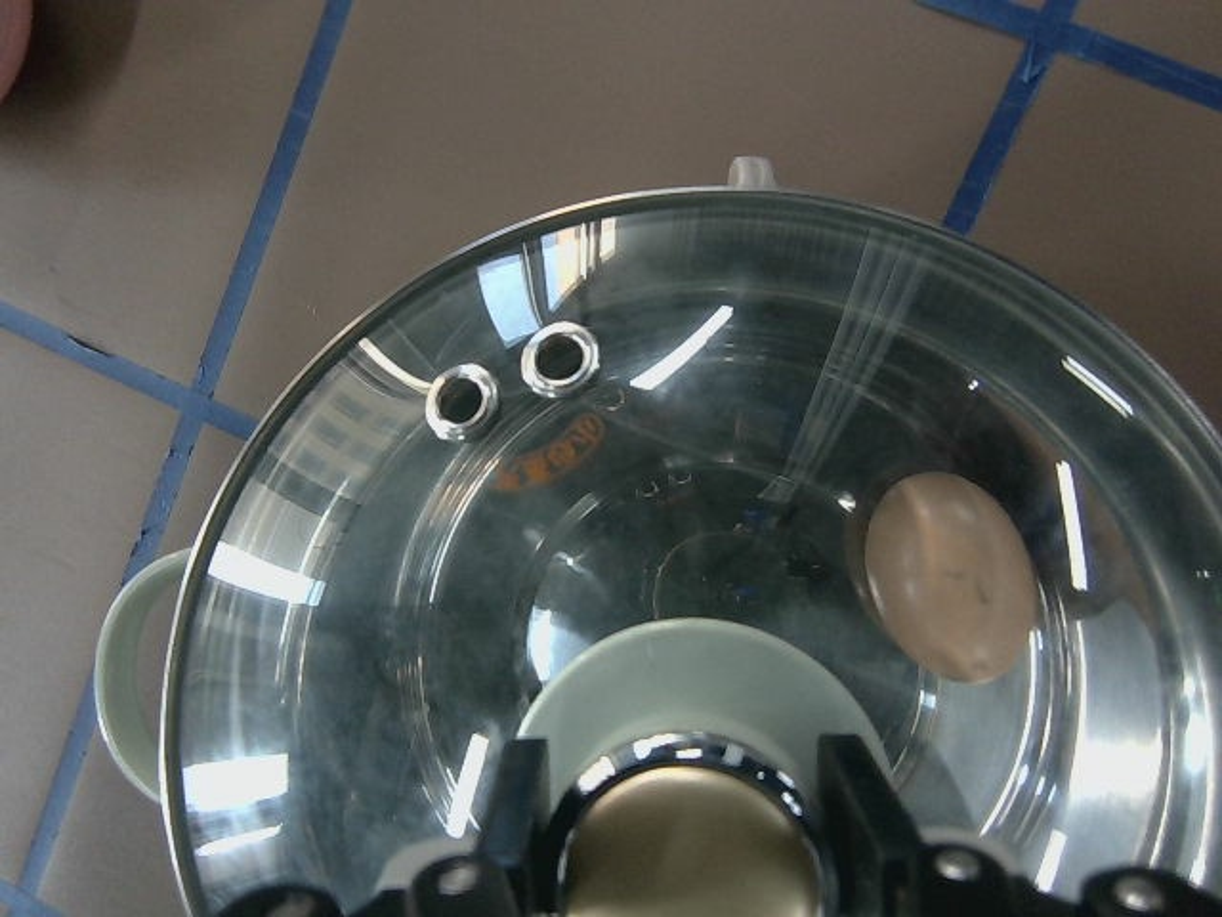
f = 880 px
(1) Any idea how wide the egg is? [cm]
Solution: 4.6 centimeters
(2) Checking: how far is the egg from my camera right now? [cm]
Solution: 23.2 centimeters
